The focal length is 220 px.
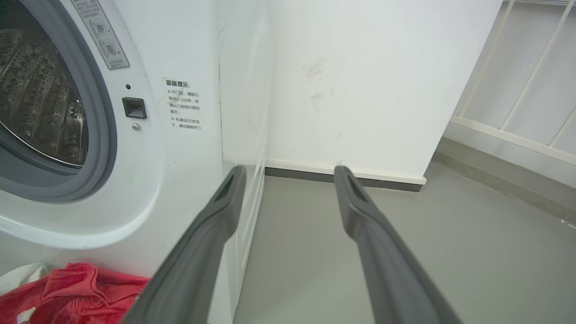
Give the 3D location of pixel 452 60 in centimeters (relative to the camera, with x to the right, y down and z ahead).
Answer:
(56.4, -34.0, 73.7)

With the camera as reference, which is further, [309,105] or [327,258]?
[309,105]

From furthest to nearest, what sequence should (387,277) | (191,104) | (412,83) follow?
(412,83)
(191,104)
(387,277)

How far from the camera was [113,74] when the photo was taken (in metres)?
0.22

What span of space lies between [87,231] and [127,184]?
0.15 metres

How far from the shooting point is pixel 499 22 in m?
1.02

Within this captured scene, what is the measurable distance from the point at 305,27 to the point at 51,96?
726 mm

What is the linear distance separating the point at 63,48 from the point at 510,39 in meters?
1.67

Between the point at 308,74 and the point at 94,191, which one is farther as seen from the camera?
the point at 308,74

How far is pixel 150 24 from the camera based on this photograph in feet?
0.59

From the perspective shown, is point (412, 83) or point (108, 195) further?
point (412, 83)

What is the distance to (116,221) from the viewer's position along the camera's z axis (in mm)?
334

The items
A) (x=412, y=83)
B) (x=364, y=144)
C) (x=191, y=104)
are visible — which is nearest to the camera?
(x=191, y=104)

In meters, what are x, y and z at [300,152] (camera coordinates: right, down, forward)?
(0.059, -0.031, 0.941)

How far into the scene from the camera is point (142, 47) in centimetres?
18.8

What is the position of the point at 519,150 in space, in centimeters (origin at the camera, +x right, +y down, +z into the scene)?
(134.8, -5.2, 122.5)

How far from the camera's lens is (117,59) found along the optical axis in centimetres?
21.3

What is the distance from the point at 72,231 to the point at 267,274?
43.7cm

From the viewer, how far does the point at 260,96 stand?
0.47 meters

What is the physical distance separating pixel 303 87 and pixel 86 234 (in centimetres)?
71.7

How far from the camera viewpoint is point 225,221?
82mm

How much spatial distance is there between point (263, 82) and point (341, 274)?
55.3cm

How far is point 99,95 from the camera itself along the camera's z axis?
232 millimetres
